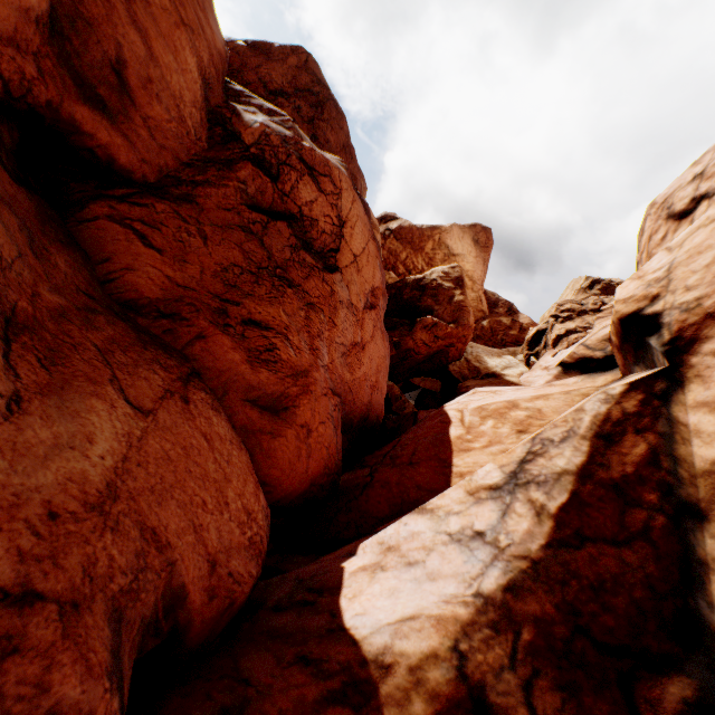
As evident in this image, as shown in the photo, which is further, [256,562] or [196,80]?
[196,80]

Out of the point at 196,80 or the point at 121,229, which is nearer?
the point at 121,229

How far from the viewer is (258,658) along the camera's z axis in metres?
5.32

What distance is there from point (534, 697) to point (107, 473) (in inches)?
261

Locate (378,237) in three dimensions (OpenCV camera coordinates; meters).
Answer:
(2.30, -13.35, 39.75)

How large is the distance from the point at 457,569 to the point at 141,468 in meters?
5.37

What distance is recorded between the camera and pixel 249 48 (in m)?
32.9

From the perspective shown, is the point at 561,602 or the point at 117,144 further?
the point at 117,144

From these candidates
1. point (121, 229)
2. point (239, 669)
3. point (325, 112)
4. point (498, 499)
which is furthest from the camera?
point (325, 112)

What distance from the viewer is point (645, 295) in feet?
26.3

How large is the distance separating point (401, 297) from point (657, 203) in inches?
1043

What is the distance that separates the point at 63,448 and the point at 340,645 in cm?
466

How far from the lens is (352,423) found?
15484 mm

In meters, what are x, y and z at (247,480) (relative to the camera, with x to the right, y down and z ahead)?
(-2.30, 2.58, 7.46)

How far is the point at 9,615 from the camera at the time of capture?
315 cm

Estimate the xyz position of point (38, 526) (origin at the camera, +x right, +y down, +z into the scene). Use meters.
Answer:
(-3.31, 1.76, 3.71)

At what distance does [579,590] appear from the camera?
18.0ft

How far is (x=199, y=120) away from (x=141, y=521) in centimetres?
1386

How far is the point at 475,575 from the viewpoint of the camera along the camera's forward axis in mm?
5883

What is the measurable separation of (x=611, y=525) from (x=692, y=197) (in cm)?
1032

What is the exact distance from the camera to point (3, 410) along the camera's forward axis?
4094mm

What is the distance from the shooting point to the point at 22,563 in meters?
3.39

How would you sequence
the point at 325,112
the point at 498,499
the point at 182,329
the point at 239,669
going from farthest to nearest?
the point at 325,112, the point at 182,329, the point at 498,499, the point at 239,669
